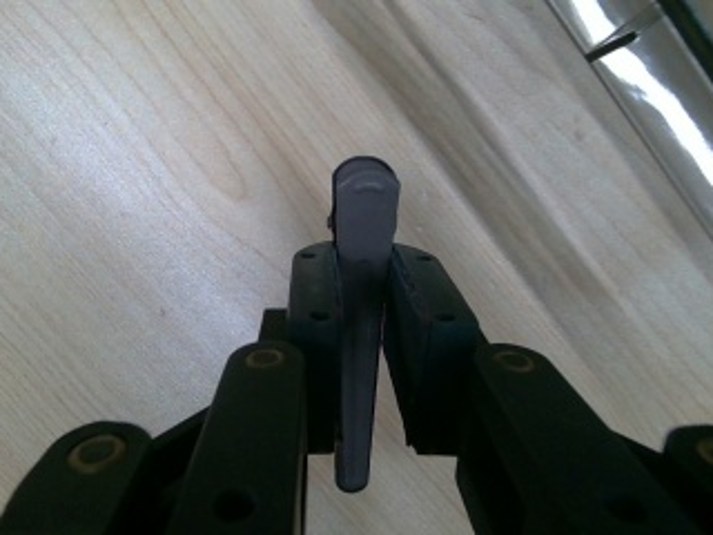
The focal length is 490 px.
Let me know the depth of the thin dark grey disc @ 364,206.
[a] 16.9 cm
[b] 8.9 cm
b
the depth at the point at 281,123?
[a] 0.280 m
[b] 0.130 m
b
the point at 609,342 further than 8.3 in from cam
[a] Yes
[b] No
b
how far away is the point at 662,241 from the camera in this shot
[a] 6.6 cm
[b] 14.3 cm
b
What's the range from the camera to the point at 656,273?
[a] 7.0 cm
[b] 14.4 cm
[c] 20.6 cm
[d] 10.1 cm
b
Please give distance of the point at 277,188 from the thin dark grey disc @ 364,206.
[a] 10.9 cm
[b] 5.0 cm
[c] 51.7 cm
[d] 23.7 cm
b
